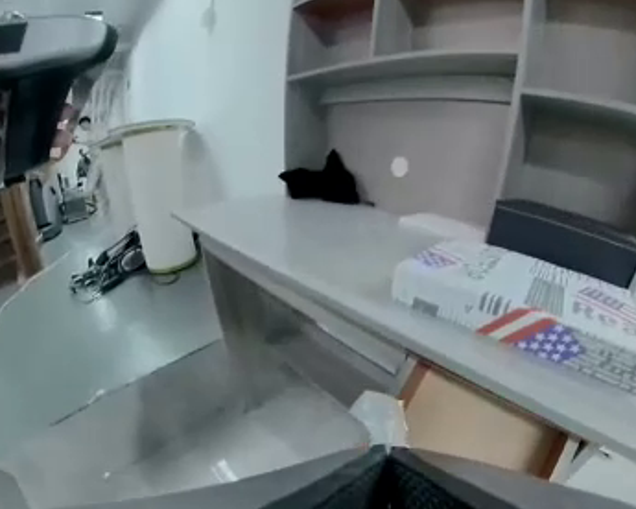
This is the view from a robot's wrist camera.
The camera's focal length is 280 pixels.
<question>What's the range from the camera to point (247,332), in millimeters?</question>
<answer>874 millimeters</answer>
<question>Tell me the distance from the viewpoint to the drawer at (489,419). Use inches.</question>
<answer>9.1 inches</answer>
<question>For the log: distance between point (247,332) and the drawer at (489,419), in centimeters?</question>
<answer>76.7 centimeters</answer>
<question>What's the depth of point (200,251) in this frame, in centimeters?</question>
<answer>170.2 centimeters</answer>
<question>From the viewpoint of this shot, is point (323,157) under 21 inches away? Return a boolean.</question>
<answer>false</answer>
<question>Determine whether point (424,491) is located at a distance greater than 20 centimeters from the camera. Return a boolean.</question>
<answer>false</answer>
